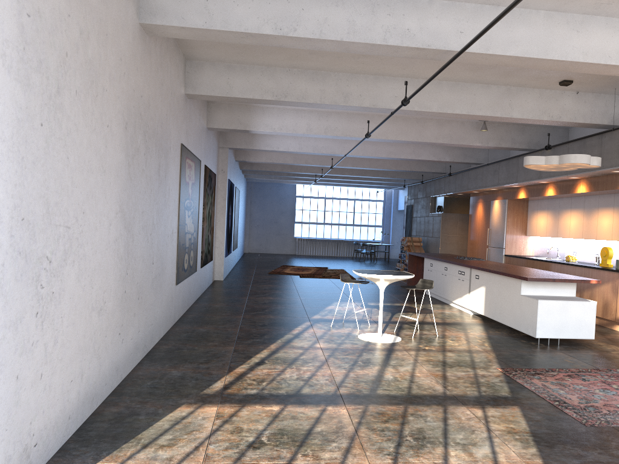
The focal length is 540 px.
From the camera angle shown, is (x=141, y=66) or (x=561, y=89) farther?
(x=561, y=89)

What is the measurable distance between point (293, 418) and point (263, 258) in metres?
18.8

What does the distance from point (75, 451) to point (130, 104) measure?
306cm

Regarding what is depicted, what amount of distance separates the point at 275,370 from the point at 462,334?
3622 mm

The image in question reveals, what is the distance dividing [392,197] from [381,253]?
2.93m

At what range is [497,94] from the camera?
28.4ft

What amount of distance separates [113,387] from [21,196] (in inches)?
100

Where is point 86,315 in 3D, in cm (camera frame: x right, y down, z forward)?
(-185, 54, 404)

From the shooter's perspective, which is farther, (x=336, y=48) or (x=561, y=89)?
(x=561, y=89)

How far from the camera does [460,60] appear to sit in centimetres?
589

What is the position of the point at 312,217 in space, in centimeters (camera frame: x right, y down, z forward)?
(-103, -136, 2742)

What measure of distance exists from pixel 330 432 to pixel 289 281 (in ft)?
34.7

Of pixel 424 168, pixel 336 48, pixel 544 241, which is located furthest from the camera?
pixel 424 168

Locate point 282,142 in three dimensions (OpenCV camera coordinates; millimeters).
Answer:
(-1303, -2655, 14003)

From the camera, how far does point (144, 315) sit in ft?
19.7

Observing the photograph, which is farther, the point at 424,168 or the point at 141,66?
the point at 424,168

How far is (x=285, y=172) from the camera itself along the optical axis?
19996mm

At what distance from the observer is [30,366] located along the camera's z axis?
3.10 meters

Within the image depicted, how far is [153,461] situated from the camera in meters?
3.49

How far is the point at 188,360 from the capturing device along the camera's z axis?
597 centimetres

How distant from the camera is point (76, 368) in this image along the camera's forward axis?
12.7ft

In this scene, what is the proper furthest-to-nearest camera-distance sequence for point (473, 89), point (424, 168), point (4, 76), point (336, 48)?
point (424, 168) > point (473, 89) > point (336, 48) > point (4, 76)

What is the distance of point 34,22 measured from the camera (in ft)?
9.72
